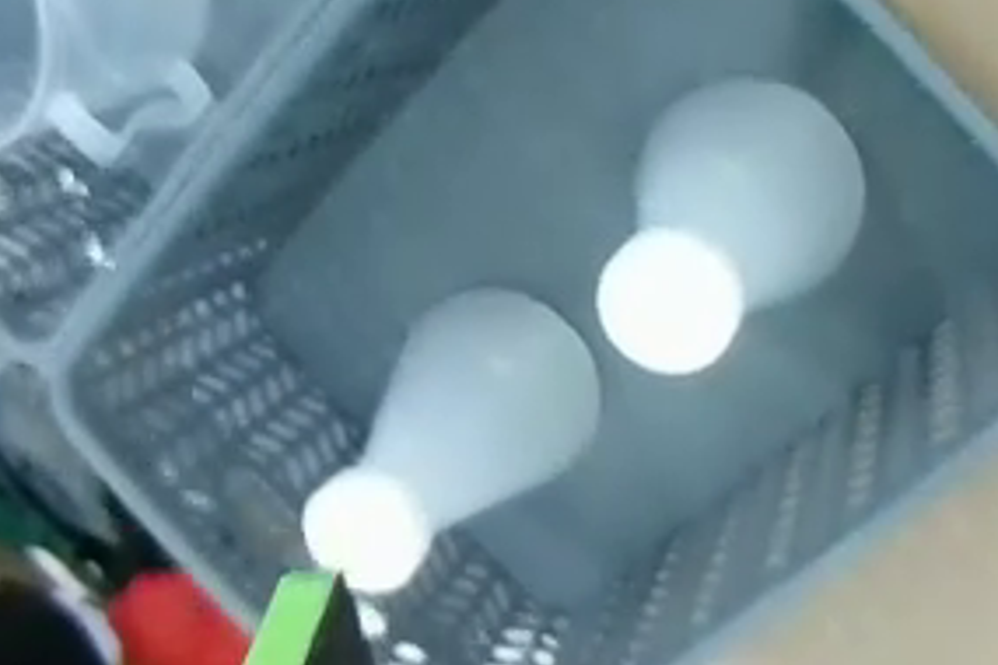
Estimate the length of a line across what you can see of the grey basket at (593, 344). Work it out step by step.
Real size ≈ 22.1 cm
Edges: (296, 47), (821, 572)
Size in pixels = √((821 − 296)² + (572 − 47)²) = 742 px
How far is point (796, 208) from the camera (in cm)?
40.6
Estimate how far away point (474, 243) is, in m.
0.506
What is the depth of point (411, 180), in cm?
50.7
